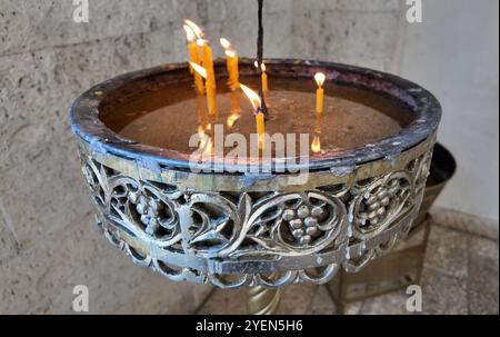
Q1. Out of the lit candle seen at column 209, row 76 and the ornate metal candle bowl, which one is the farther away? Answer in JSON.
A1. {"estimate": "lit candle"}

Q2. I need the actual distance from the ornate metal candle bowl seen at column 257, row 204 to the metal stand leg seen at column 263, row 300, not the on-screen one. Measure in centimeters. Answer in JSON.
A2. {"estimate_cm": 31.8}

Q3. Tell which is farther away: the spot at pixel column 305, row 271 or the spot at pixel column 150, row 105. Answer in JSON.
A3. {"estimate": "spot at pixel column 150, row 105"}

